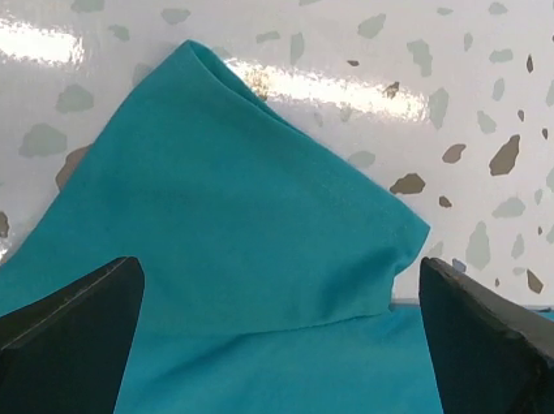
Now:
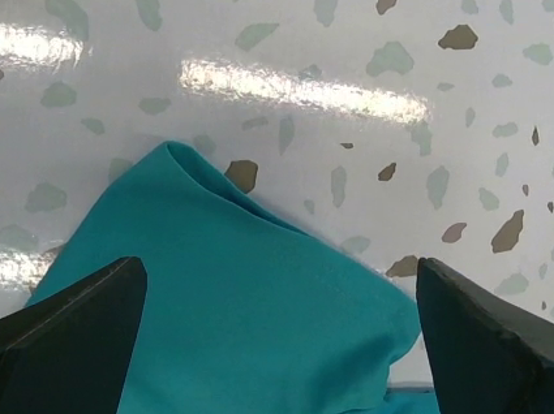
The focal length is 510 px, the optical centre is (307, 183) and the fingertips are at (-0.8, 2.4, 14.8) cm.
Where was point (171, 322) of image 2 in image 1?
[188, 225]
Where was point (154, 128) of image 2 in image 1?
[174, 36]
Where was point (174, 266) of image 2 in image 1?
[192, 171]
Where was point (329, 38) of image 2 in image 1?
out of view
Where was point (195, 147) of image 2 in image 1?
[213, 56]
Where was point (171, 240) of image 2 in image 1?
[190, 145]
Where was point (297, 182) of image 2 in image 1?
[308, 96]
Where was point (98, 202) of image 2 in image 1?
[122, 105]
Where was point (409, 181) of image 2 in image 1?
[412, 100]
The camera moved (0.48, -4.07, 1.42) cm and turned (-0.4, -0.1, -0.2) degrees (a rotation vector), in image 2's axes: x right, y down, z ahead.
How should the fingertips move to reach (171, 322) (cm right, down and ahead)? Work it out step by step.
Same point in image 1: (188, 225)
Lens distortion: small
Corrected for the turn = (188, 225) rotated by (0.4, 0.1, 0.2) degrees = (189, 221)
Shift in y = 221 - 322 = -101 px
Pixels from centre = 221 - 183 = 38 px
Depth = (focal length * move down - pixels from centre * move ahead) / shift = (510 * (-4.07) - 38 * 1.42) / (-101) = (-2075.7 - 53.96) / (-101) = -2129.66 / (-101) = 21.1 cm
Right of the camera = (x - centre x) * depth / focal length = (171 - 307) * 21.1 / 510 = -5.6 cm
Down from the camera = (y - centre y) * depth / focal length = (322 - 183) * 21.1 / 510 = 5.8 cm
Offset = (right, down, depth) - fingertips = (-5.6, 5.8, 21.1) - (-0.8, 2.4, 14.8) = (-4.8, 3.4, 6.3) cm
Would the fingertips close on that exact spot? no
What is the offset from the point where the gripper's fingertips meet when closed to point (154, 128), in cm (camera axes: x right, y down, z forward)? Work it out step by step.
Same point in image 1: (174, 36)
Lens distortion: small
Corrected for the turn = (174, 36) rotated by (0.4, 0.1, 0.2) degrees = (175, 32)
Shift in y = 32 - 128 = -96 px
Pixels from centre = 32 - 183 = -151 px
Depth = (focal length * move down - pixels from centre * move ahead) / shift = (510 * (-4.07) - (-151) * 1.42) / (-96) = (-2075.7 - (-214.42)) / (-96) = -1861.28 / (-96) = 19.4 cm
Right of the camera = (x - centre x) * depth / focal length = (154 - 307) * 19.4 / 510 = -5.8 cm
Down from the camera = (y - centre y) * depth / focal length = (128 - 183) * 19.4 / 510 = -2.1 cm
Offset = (right, down, depth) - fingertips = (-5.8, -2.1, 19.4) - (-0.8, 2.4, 14.8) = (-5.0, -4.5, 4.6) cm
Would the fingertips close on that exact spot? no
